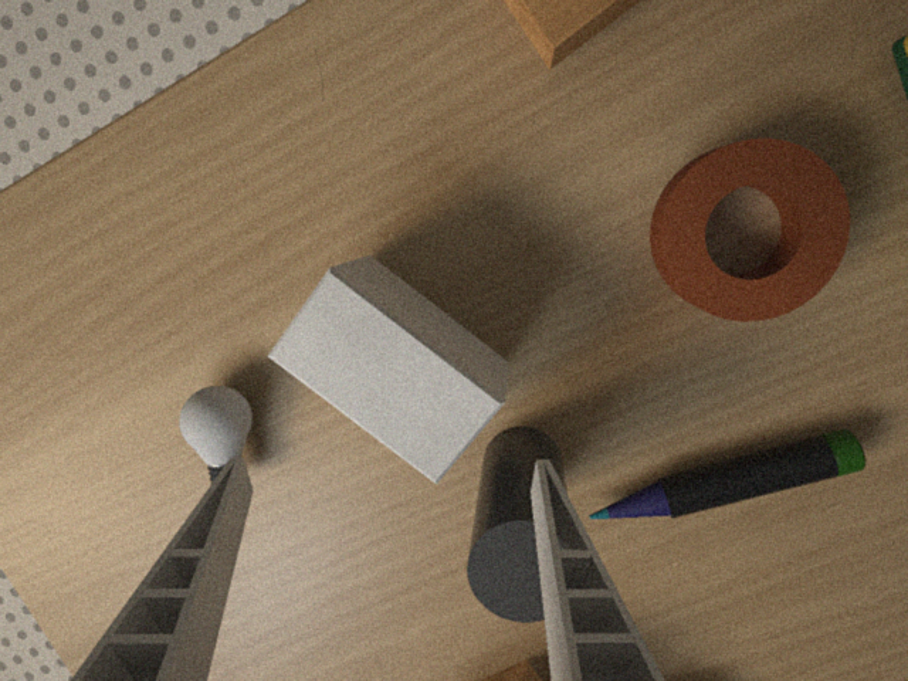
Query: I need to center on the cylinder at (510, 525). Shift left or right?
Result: Should be right.
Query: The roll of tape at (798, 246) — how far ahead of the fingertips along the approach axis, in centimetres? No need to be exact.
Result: 9 centimetres.
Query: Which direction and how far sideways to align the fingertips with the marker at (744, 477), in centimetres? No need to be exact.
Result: About 12 centimetres right, I think.
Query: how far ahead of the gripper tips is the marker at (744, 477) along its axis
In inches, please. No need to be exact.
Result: Approx. 2 inches.
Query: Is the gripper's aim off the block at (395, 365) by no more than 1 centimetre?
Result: No
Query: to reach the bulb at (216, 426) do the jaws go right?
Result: No
